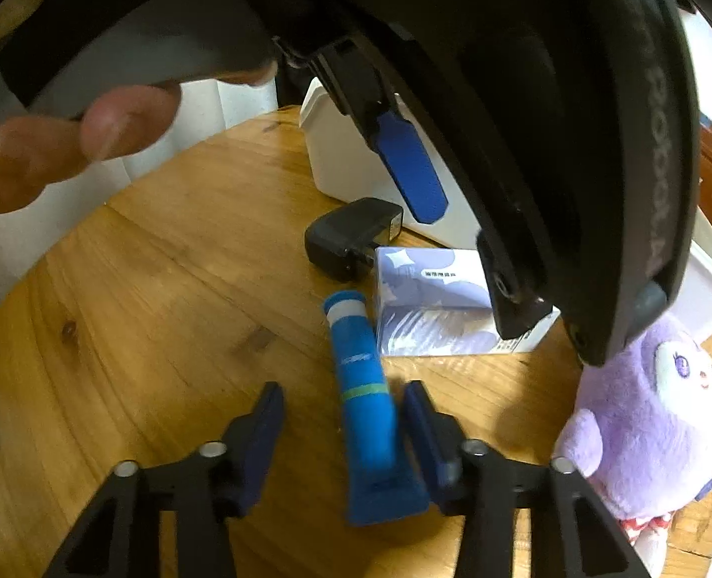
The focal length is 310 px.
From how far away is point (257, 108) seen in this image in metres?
0.446

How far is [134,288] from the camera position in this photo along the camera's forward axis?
0.168m

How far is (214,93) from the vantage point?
0.350 metres

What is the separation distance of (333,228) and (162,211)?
172 mm

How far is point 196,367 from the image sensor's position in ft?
0.438

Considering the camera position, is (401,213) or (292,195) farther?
(292,195)

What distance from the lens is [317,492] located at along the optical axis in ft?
0.326

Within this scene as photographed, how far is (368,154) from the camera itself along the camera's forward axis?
6.91 inches

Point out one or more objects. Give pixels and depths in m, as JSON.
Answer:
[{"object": "black charger", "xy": [349, 237], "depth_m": 0.164}, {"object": "round table", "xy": [152, 307], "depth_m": 0.158}, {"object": "blue tube", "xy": [364, 397], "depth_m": 0.110}]

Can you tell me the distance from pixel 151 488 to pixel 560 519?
4.03 inches

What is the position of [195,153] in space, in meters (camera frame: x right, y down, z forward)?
(-0.191, -0.167, 0.312)

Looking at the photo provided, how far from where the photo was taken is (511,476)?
61 mm

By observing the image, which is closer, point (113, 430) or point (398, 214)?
point (113, 430)

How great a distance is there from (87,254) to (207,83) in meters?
0.291

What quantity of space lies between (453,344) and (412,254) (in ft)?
0.148

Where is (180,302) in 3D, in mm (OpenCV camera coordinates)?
(-103, 7, 161)

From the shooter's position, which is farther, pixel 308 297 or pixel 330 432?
pixel 308 297

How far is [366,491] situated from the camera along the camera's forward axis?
8.6 centimetres
